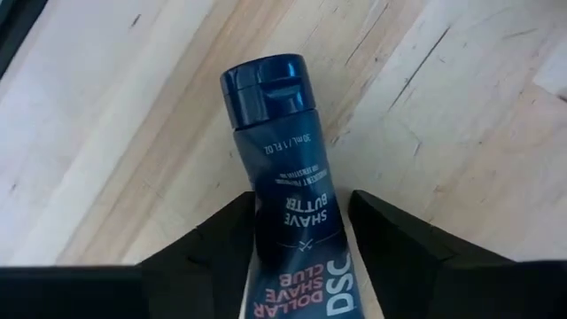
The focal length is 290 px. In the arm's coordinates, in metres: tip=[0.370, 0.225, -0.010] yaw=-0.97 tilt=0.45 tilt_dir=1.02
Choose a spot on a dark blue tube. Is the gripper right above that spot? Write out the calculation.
Dark blue tube: at (285, 195)
Going straight down, the gripper lands at: (310, 207)
Error right in the picture ≈ -0.005 m
Error up in the picture ≈ 0.007 m
Picture right, in the arm's axes = (cos(yaw), sin(yaw)) = (cos(-0.97), sin(-0.97)) = (0.565, -0.825)
Picture up, in the arm's axes = (-sin(yaw), cos(yaw)) = (0.825, 0.565)
Move = error right × picture right + error up × picture up = -0.005 × (0.565, -0.825) + 0.007 × (0.825, 0.565) = (0.003, 0.008) m
Goal = tip + move = (0.370, 0.225) + (0.003, 0.008) = (0.373, 0.233) m
Distance to move = √(0.003² + 0.008²) = 0.009 m
Lined up (within 0.02 m)? 0.009 < 0.02, so yes
